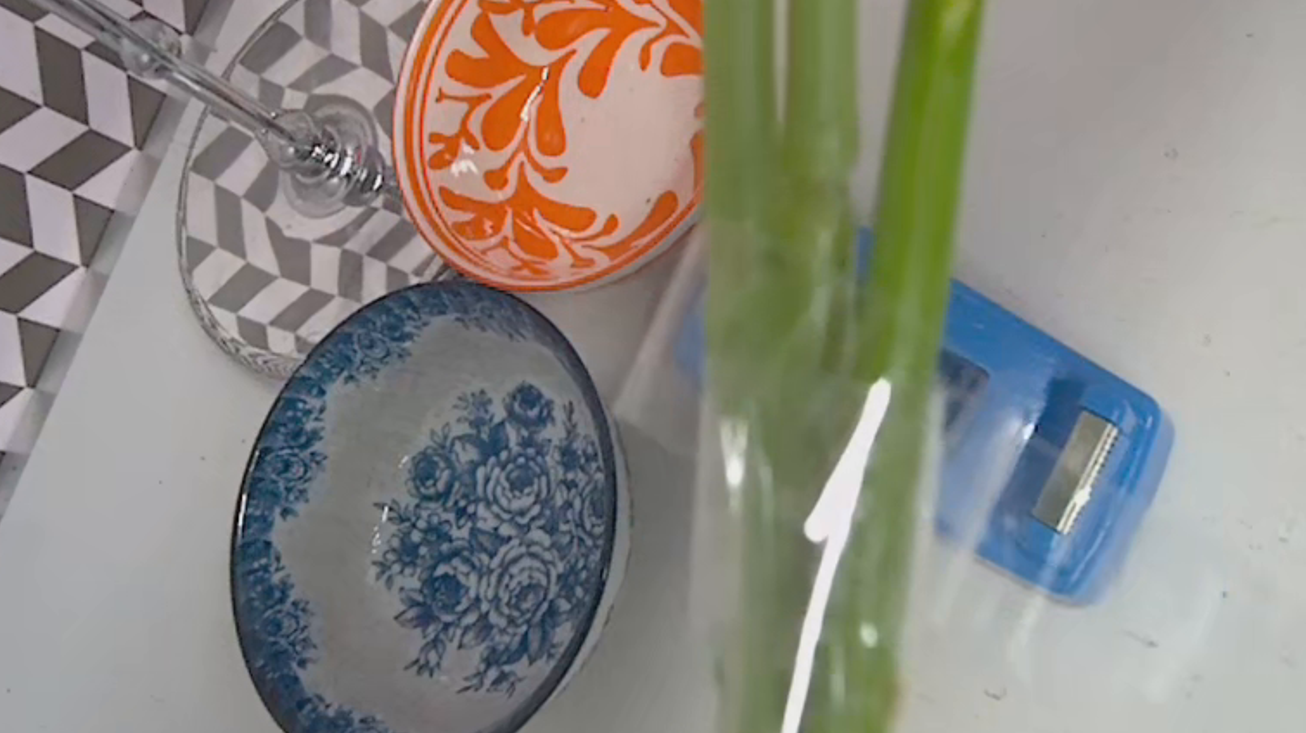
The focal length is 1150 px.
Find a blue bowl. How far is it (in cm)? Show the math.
Position in the image: (424, 512)
Edges: (236, 530), (618, 530)
Apparent size = 618 - 236 = 382 px
Real size ≈ 11.1 cm
Depth = focal length · real size / apparent size = 1150 · 11.1 / 382 = 33.4 cm
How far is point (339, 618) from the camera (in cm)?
32.7
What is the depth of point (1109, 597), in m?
0.28
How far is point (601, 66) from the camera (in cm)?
35.5
